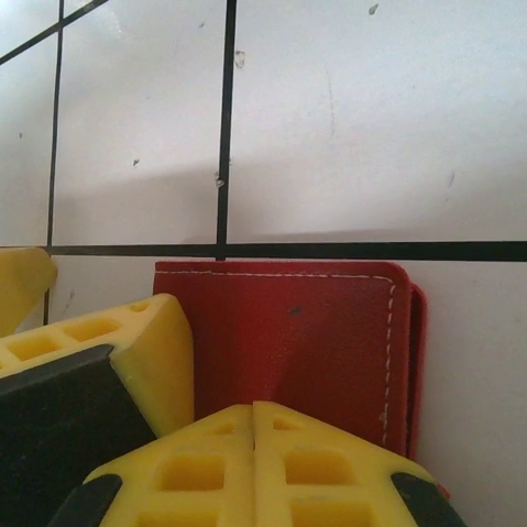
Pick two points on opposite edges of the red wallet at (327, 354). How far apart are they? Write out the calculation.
Physical size ≈ 5.6 cm
Edge pixels: (195, 345), (422, 361)
Size in the image = sqrt((422 - 195)^2 + (361 - 345)^2) = 228 px
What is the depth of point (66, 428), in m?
0.072
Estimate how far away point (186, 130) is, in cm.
13.9
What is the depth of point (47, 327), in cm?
9.2
